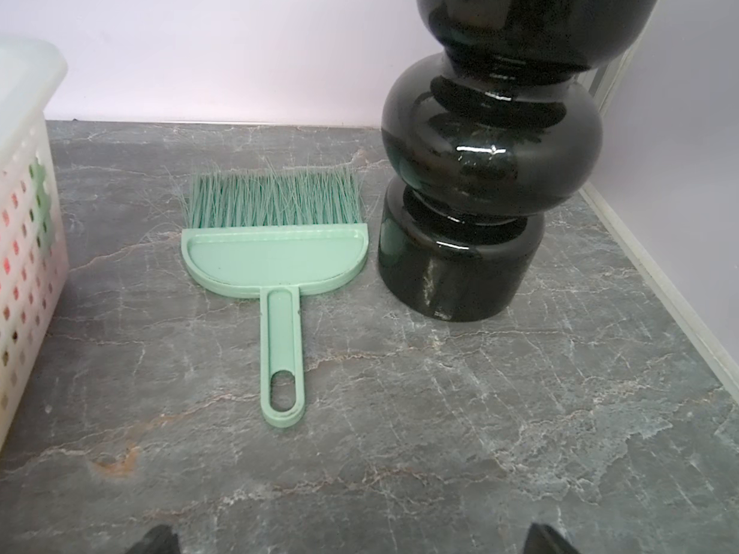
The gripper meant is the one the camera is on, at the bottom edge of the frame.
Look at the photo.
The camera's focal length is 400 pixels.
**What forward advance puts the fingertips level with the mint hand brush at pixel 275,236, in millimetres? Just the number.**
198

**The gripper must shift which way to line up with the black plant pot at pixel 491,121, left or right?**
right

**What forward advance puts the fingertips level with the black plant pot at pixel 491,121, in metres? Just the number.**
0.121

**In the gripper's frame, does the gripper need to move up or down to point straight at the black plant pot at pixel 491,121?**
up

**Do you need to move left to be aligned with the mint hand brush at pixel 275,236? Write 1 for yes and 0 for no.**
1

